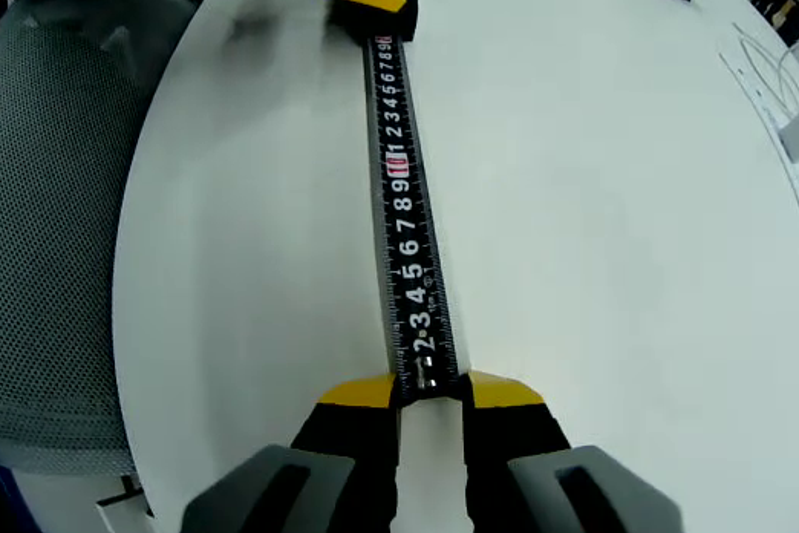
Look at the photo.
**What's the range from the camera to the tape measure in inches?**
4.8

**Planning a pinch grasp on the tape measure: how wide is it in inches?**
0.9

